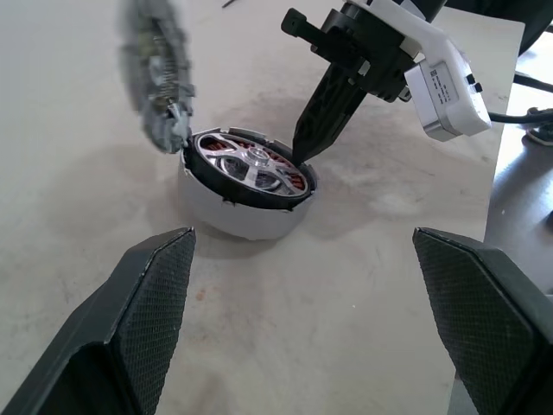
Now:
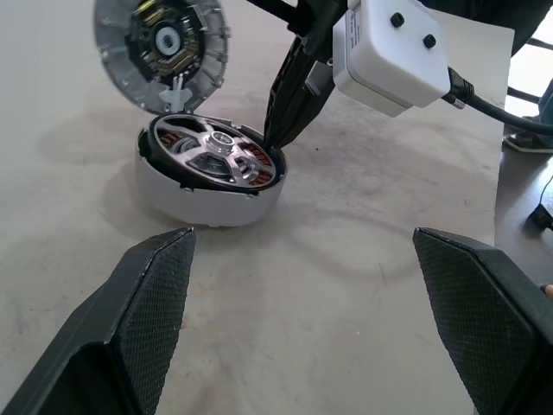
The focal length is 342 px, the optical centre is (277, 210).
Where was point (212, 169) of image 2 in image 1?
moved
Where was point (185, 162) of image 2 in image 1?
moved
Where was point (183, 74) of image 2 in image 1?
moved
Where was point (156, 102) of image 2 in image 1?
moved
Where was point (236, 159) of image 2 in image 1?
moved
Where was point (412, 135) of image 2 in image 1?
[414, 129]
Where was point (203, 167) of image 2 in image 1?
moved
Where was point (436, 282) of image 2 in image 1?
on the gripper
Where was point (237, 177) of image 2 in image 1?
moved
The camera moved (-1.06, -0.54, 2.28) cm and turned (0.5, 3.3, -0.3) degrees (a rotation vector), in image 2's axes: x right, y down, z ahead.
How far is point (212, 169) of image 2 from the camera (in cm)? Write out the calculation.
Same point in image 1: it moved, so can't triangulate
Depth ≈ 18.9 cm
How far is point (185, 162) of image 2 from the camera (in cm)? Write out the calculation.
Same point in image 1: it moved, so can't triangulate
Depth ≈ 18.0 cm
